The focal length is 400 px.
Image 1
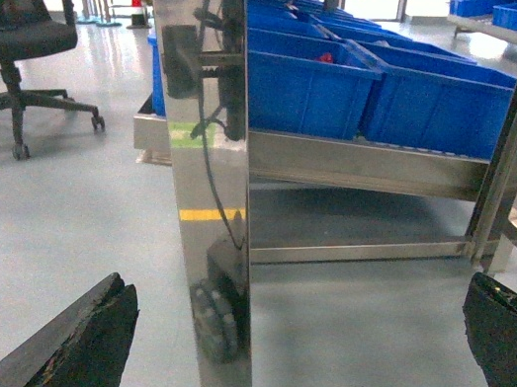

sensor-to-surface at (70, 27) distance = 1.56 metres
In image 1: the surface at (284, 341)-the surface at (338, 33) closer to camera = The surface at (284, 341)
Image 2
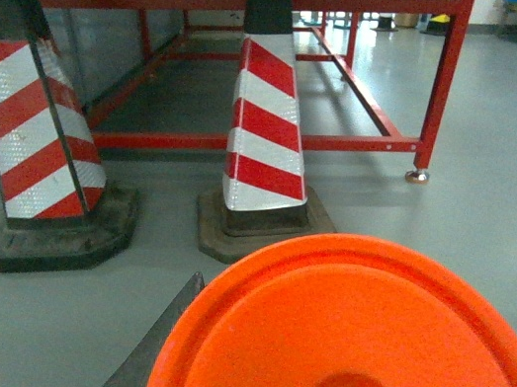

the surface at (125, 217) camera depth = 1.04 metres
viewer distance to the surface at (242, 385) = 0.08 metres
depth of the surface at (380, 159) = 1.51 metres
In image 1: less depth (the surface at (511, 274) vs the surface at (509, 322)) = The surface at (509, 322)
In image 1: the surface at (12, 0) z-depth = 1.67 metres
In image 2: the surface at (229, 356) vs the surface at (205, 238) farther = The surface at (205, 238)
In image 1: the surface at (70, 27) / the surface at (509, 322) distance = 1.81 metres
